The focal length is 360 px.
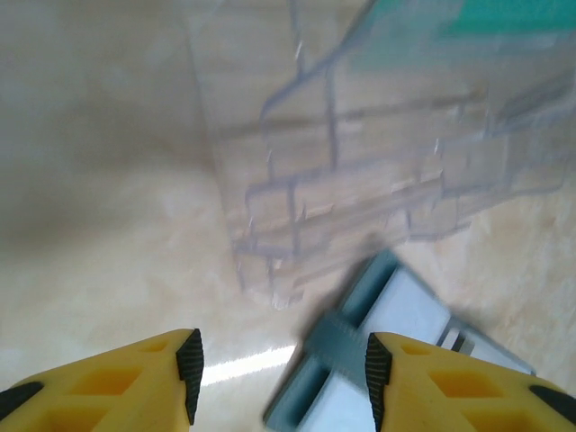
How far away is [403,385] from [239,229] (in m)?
0.092

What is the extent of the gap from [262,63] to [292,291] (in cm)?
9.8

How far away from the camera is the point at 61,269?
0.384ft

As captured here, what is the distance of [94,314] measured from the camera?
0.407 feet

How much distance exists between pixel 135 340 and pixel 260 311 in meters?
0.052

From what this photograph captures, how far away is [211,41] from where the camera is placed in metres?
0.129

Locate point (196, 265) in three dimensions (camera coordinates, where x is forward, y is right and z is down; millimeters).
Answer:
(139, -34, 18)

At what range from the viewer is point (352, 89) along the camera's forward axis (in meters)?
0.163

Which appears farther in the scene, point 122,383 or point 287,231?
point 287,231

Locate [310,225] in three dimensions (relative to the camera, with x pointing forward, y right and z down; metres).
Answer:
(0.163, 0.013, 0.003)

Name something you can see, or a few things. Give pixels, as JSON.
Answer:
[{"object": "clear plastic tray", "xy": [360, 181]}, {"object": "teal card", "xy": [504, 13]}]

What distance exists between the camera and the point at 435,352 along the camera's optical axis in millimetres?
77

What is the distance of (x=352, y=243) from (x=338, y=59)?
8.6cm

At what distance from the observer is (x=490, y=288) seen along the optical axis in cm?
24.3

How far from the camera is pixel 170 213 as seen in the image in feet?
0.431

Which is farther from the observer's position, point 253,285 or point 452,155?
point 452,155

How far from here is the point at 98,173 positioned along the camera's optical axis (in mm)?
118

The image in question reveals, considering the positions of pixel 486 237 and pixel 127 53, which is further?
pixel 486 237
